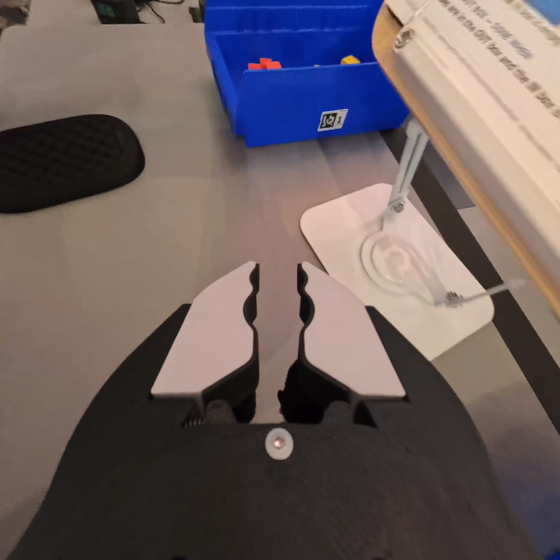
Q: What's the 3D distance point (x=50, y=157) to point (x=106, y=298)? A rough figure will do.
A: 20 cm.
Q: Which is more close to camera, point (x=50, y=157) or point (x=108, y=477)?
A: Point (x=108, y=477).
Q: Quick one: depth of point (x=544, y=484)? A rough figure will do.
A: 22 cm.
Q: How far is point (x=108, y=477) located from point (x=544, y=484)? A rough figure will do.
A: 37 cm.
Q: What's the range from the camera to point (x=190, y=116)? A rough figure will do.
A: 36 cm.
Q: From where the camera stands, is point (x=106, y=298) or point (x=445, y=491) closer?
A: Point (x=445, y=491).
